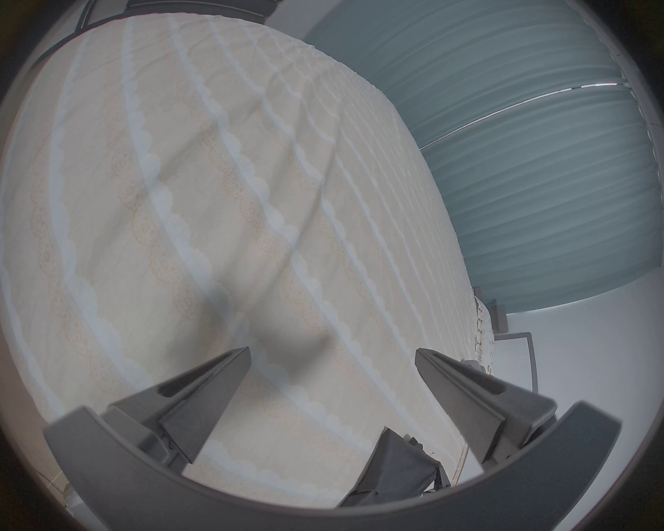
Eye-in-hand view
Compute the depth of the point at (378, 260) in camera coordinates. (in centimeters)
Maybe 25.6 cm.
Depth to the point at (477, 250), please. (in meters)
Estimated at 1.262 m.
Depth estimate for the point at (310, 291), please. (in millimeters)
Roughly 165 mm from the viewpoint.
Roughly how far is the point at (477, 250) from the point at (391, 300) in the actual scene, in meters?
About 1.539 m, straight-line.
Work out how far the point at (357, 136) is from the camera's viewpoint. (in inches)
About 12.4 in.
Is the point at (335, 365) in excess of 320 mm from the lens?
No
